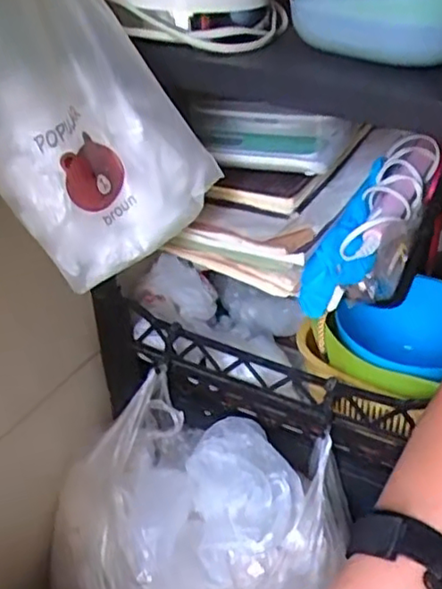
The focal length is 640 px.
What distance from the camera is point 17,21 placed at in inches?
15.10

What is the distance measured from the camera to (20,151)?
39.5cm

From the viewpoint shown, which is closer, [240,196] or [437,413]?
[437,413]

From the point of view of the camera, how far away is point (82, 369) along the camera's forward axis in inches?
27.77

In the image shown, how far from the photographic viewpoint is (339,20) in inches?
16.62

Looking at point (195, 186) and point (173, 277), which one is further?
point (173, 277)

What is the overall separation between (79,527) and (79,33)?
1.552 feet

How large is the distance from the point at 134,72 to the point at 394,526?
1.022 ft

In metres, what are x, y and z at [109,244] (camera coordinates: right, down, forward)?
(-0.075, -0.033, 0.439)

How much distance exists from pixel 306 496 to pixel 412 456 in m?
0.233

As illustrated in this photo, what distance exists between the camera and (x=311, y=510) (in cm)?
56.6

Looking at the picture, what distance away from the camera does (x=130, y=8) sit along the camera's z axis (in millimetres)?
453

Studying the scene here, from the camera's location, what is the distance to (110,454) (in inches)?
25.46

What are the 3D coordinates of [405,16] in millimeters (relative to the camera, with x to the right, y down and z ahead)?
(114, -172, 397)

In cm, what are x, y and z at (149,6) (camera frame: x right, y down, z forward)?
(-5.0, -20.4, 46.3)

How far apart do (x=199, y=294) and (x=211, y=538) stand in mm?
280

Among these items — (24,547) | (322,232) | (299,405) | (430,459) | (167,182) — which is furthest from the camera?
(24,547)

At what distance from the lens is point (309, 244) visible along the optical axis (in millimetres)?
473

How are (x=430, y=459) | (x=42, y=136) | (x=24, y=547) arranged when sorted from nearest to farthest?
(x=430, y=459), (x=42, y=136), (x=24, y=547)

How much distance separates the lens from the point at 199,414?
69.1 cm

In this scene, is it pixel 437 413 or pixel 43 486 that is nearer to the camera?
pixel 437 413

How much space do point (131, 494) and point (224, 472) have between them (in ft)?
0.370

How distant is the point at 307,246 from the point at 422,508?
0.669 ft
